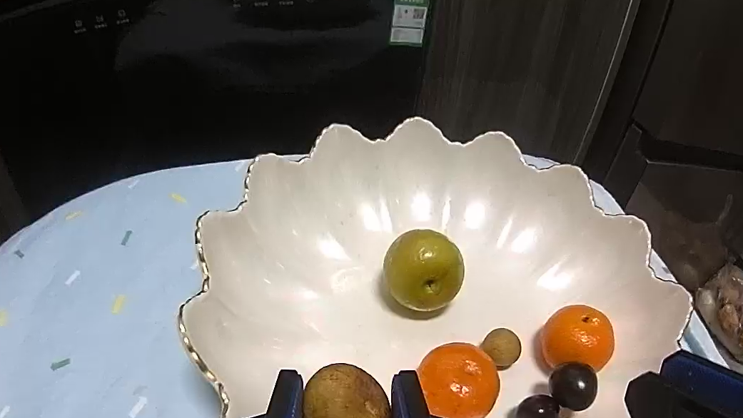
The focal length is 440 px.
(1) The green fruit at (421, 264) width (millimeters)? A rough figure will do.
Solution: approx. 47 millimetres
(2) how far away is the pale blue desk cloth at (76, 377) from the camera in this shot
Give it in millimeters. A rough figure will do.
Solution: approx. 223 millimetres
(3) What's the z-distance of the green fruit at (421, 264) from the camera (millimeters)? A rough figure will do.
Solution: approx. 242 millimetres
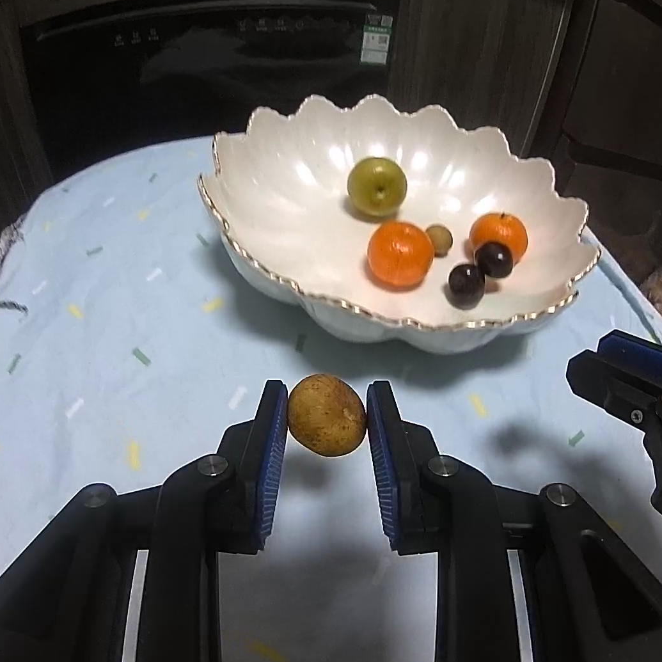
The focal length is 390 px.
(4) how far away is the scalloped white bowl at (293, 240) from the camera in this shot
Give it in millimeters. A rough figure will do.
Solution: approx. 290 millimetres
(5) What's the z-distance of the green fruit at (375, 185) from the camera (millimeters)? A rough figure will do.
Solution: approx. 291 millimetres
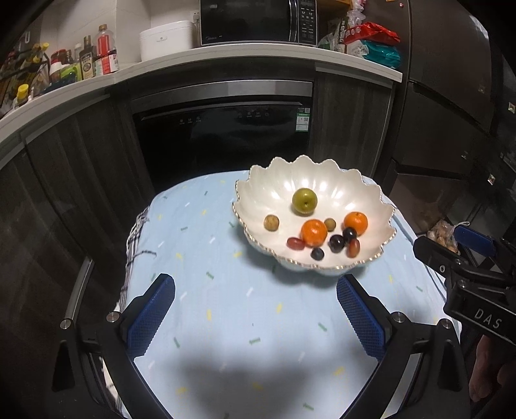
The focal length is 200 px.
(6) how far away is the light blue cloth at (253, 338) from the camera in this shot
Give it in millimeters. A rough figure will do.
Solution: approx. 220 millimetres
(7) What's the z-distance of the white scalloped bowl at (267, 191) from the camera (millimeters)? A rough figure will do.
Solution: approx. 393 millimetres
